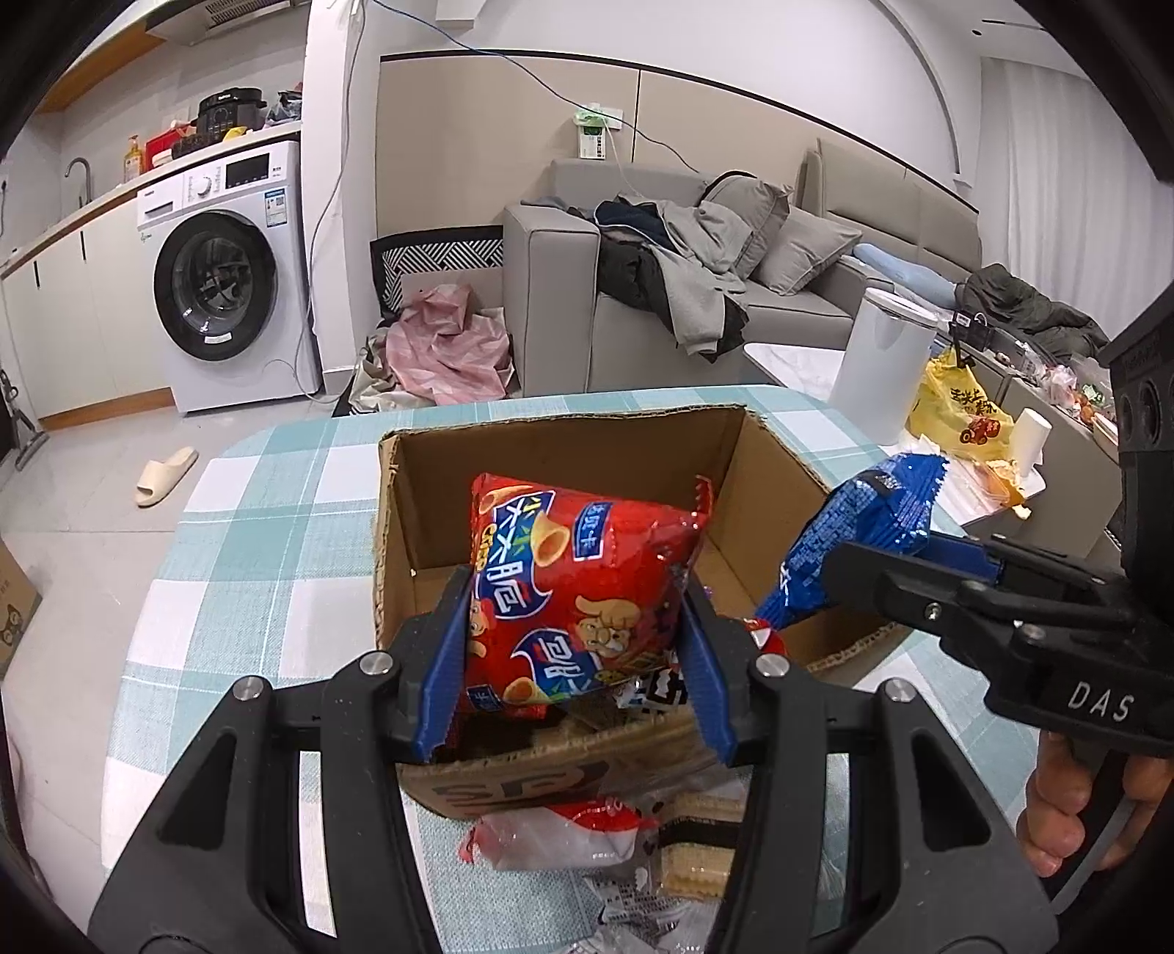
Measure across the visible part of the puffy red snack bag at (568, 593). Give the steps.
Actual size: about 4.6 cm
Endpoints: (473, 588), (678, 600)
Size in the image = sqrt((678 - 473)^2 + (600 - 588)^2) = 205 px
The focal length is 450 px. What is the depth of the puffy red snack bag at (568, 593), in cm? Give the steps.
Depth = focal length * actual size / size in the image = 450 * 4.6 / 205 = 10.1 cm
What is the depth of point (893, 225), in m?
2.18
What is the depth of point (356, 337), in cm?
161.9
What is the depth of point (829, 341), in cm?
164.7
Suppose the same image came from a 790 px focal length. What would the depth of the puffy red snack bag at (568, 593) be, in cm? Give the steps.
Depth = focal length * actual size / size in the image = 790 * 4.6 / 205 = 17.7 cm
